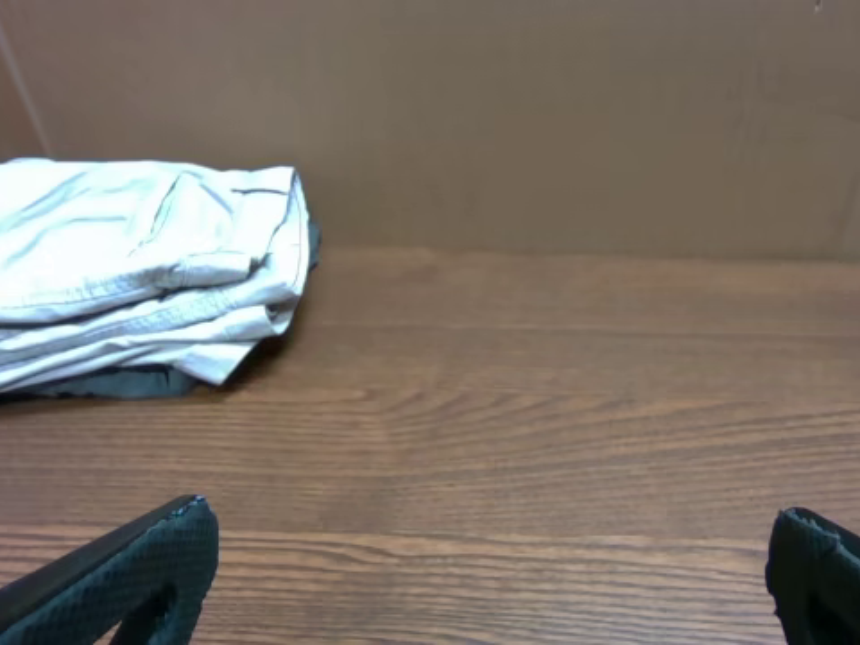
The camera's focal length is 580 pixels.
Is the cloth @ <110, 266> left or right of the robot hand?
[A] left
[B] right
A

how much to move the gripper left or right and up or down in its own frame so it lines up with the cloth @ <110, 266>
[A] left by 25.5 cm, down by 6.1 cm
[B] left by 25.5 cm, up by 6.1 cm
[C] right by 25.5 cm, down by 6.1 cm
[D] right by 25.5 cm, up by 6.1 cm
A

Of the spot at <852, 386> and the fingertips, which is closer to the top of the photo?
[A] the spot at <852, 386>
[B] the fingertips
A

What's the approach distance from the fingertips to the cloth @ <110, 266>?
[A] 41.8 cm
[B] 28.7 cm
B

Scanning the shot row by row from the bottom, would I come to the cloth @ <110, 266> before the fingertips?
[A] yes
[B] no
B

